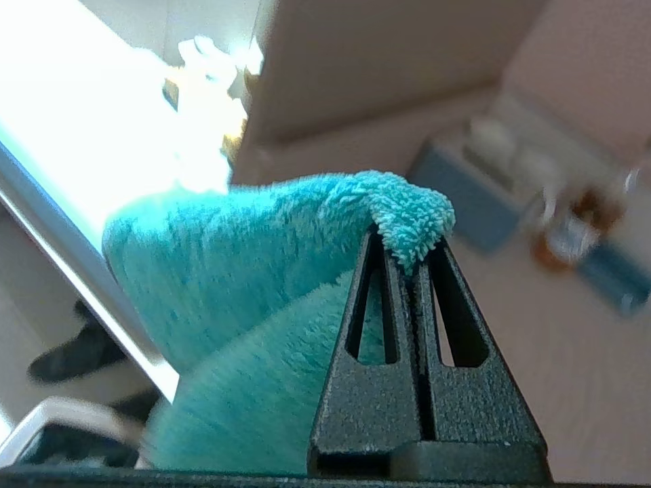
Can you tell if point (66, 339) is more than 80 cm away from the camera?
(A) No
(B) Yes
(B) Yes
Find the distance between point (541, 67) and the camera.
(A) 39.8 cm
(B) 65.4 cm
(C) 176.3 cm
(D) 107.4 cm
(B) 65.4 cm
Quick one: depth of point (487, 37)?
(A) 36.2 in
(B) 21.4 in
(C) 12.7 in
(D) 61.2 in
(B) 21.4 in
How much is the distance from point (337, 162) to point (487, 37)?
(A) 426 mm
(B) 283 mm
(B) 283 mm
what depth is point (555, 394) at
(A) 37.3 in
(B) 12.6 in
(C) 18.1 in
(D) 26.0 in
(C) 18.1 in
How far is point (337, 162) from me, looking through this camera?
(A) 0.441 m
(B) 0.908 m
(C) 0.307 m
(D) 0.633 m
(A) 0.441 m
